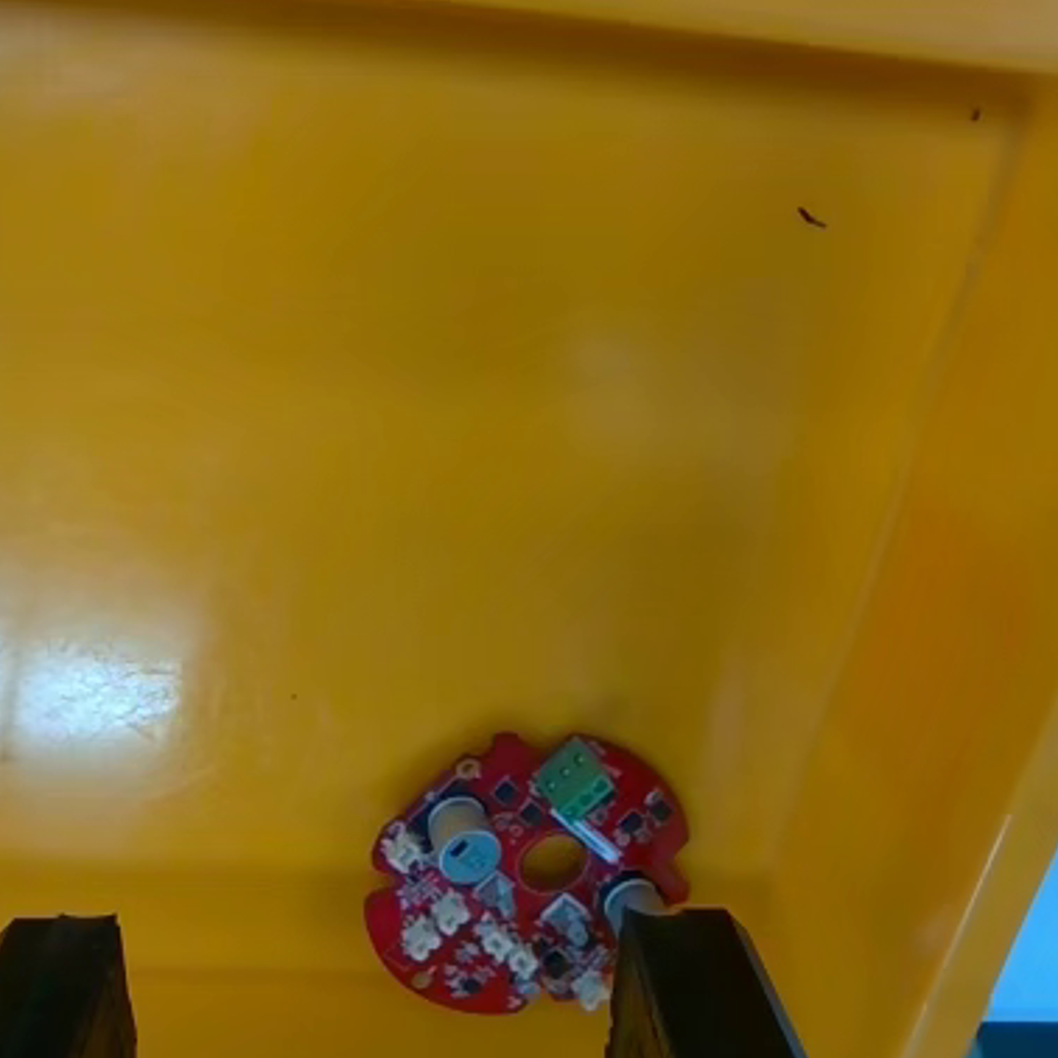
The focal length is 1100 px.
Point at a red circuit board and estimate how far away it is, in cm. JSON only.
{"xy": [519, 925], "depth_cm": 30.0}
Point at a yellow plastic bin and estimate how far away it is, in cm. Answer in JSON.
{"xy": [230, 222], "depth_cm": 22.8}
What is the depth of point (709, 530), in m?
0.268
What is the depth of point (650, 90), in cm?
22.4
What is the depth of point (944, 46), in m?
0.161
